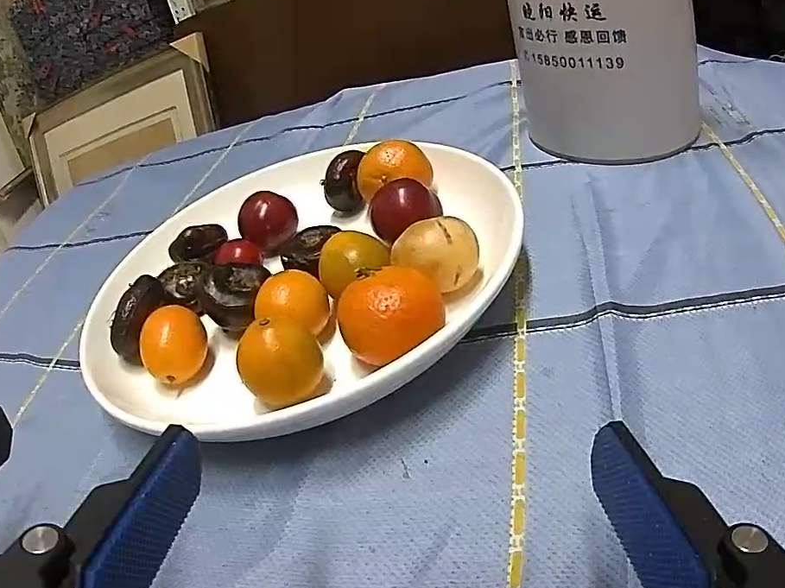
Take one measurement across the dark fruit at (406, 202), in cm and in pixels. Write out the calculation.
Physical size: about 3.6 cm
Opposite edges: (371, 222), (429, 190)
Apparent size = sqrt((429 - 371)^2 + (222 - 190)^2) = 66 px
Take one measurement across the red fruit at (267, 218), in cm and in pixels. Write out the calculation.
Physical size: about 3.4 cm
Opposite edges: (253, 243), (282, 196)
Apparent size = sqrt((282 - 253)^2 + (243 - 196)^2) = 55 px
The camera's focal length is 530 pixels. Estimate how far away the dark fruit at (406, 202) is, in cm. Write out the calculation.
Distance from the camera = focal length * physical size / apparent size = 530 * 3.6 / 66 = 28.9 cm
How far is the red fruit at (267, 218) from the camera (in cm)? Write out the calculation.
Distance from the camera = focal length * physical size / apparent size = 530 * 3.4 / 55 = 32.8 cm
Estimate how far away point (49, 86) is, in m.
1.280
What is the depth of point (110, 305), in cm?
29.5
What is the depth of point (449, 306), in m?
0.248
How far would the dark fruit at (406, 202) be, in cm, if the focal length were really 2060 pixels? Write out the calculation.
Distance from the camera = focal length * physical size / apparent size = 2060 * 3.6 / 66 = 112.4 cm
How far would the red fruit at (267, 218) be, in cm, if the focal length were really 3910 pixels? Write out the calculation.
Distance from the camera = focal length * physical size / apparent size = 3910 * 3.4 / 55 = 241.7 cm
